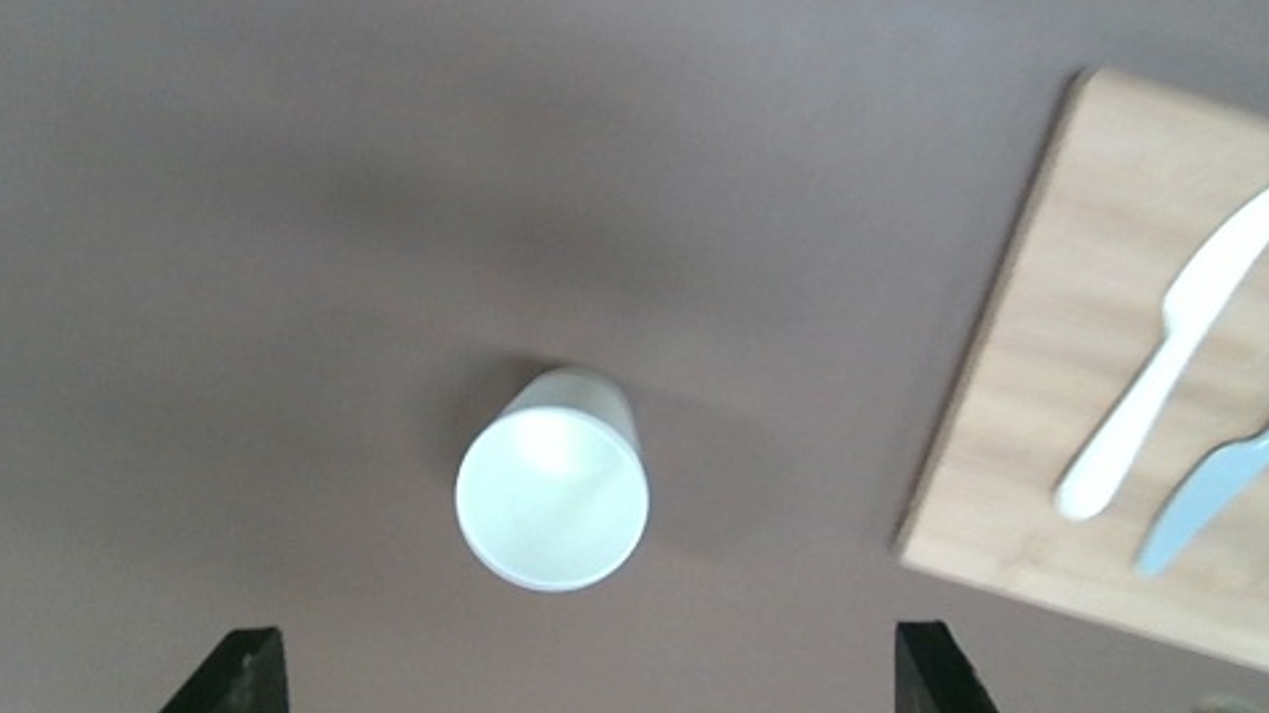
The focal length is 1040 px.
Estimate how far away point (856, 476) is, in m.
0.48
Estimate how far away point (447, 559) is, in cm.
49.8
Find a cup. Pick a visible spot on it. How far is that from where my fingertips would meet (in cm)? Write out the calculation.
Where the fingertips would meet: at (590, 639), depth ~ 16.4 cm
Cup: at (559, 527), depth ~ 41.9 cm
Forward = object depth - fingertip depth = 41.9 - 16.4 = 25.5 cm
Right of the fingertips ~ -2.9 cm
Down from the fingertips ~ 4.7 cm
Distance = sqrt(forward**2 + right**2 + down**2) = sqrt(25.5**2 + (-2.9)**2 + 4.7**2) = 26.1 cm
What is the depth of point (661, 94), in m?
0.45
